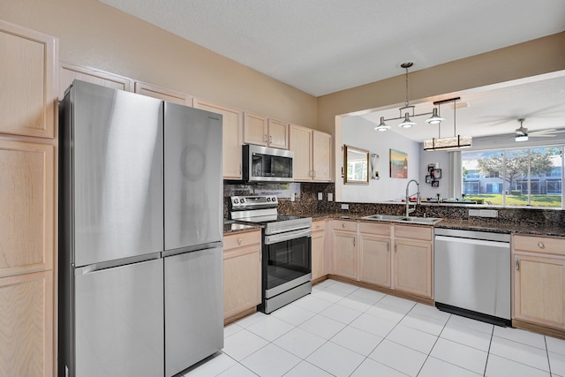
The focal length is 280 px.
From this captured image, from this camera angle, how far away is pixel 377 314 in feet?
9.12

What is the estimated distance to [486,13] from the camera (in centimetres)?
227

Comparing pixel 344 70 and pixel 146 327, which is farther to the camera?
pixel 344 70

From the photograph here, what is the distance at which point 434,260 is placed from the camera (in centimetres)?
292

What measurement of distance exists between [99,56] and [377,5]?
225 centimetres

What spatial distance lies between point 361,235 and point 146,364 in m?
2.59

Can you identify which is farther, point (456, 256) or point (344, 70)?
point (344, 70)

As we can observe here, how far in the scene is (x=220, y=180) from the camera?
208cm

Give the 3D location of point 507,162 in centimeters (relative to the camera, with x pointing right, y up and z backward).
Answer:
(599, 71, -734)

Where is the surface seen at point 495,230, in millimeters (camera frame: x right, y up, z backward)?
(1988, -395, -2566)

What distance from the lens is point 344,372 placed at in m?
1.90

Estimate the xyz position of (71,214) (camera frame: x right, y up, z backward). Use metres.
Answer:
(-1.10, -0.13, -1.43)

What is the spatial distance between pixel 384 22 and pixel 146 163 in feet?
7.50

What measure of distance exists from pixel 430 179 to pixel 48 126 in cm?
909

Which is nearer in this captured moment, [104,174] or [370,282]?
[104,174]

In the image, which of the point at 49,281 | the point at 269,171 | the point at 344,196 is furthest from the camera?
the point at 344,196

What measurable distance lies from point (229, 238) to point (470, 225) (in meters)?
2.45

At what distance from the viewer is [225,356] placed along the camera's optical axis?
2.09 metres

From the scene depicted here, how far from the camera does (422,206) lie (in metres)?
3.57

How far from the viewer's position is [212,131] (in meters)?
2.03

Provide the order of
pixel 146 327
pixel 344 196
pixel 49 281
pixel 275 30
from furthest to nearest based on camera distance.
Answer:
pixel 344 196
pixel 275 30
pixel 146 327
pixel 49 281

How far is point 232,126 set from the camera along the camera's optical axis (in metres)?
2.87

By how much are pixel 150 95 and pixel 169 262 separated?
4.45 ft
